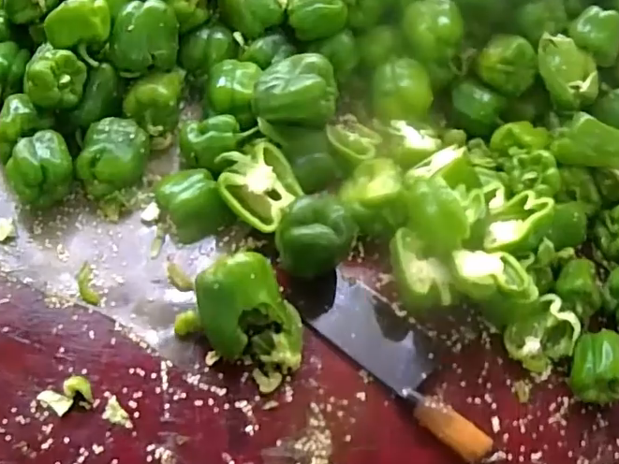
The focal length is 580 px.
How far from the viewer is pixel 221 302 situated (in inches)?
21.28

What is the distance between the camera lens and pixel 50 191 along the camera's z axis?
0.62m

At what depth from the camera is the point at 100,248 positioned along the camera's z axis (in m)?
0.61

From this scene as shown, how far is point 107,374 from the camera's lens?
0.53m

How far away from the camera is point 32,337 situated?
0.54 metres

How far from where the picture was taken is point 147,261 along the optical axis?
24.14 inches

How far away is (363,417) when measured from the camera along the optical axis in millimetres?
545

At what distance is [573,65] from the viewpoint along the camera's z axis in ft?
2.41

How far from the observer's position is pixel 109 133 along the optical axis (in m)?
0.65
